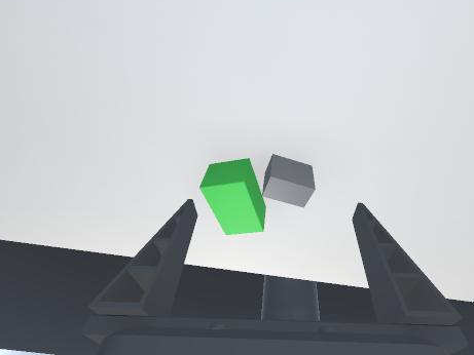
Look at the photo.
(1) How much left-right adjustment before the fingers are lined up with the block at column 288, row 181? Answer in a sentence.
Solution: Measured sideways from the fingers, the position of the block at column 288, row 181 is 0.8 cm to the right.
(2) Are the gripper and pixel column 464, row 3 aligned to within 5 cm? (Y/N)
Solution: N
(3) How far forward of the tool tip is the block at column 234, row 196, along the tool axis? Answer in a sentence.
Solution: The block at column 234, row 196 lies ahead of the gripper tips, along the gripper axis, by 2.3 cm.
